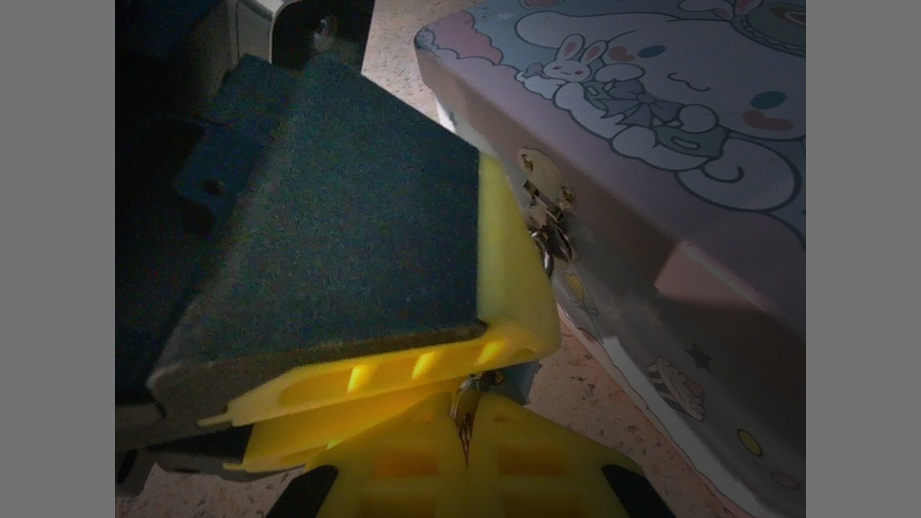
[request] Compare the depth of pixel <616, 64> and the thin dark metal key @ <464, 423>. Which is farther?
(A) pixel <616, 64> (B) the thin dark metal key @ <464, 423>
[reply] A
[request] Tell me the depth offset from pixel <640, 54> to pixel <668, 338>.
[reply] -2.0 cm
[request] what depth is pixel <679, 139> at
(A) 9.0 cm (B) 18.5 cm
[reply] A
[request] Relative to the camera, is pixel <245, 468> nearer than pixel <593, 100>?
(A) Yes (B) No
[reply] A
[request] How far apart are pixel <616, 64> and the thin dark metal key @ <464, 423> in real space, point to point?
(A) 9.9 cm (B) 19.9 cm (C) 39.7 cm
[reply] A
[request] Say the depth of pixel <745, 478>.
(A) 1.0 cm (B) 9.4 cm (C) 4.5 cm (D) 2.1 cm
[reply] B
